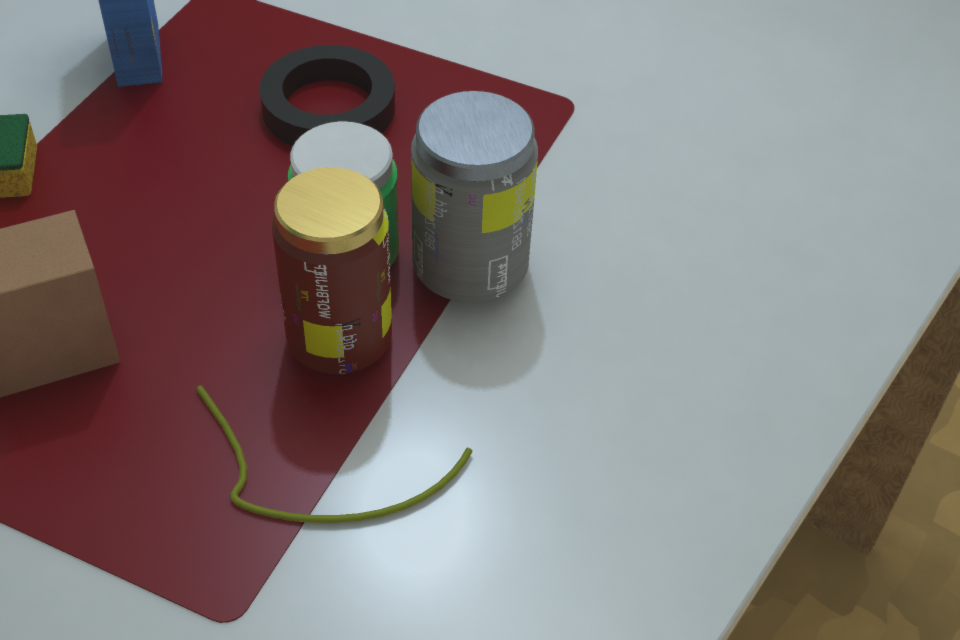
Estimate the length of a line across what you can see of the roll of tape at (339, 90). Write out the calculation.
Actual size ≈ 11.3 cm
Endpoints: (261, 101), (394, 83)
Size in the image = √((394 - 261)² + (101 - 83)²) = 134 px
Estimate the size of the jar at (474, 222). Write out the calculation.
Actual size ≈ 15.4 cm
Endpoints: (474, 91), (474, 301)
Size in the image = 301 - 91 = 210 px
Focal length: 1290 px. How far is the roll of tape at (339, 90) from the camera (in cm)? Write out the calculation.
Distance = focal length × actual size / size in the image = 1290 × 11.3 / 134 = 108.8 cm
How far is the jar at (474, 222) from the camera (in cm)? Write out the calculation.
Distance = focal length × actual size / size in the image = 1290 × 15.4 / 210 = 94.6 cm
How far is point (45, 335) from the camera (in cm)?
87.0
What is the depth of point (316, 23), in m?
1.19
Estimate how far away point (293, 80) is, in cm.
111.5
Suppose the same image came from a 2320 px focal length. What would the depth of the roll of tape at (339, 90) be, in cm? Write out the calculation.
Distance = focal length × actual size / size in the image = 2320 × 11.3 / 134 = 195.6 cm
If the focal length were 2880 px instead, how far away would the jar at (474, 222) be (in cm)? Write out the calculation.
Distance = focal length × actual size / size in the image = 2880 × 15.4 / 210 = 211.2 cm
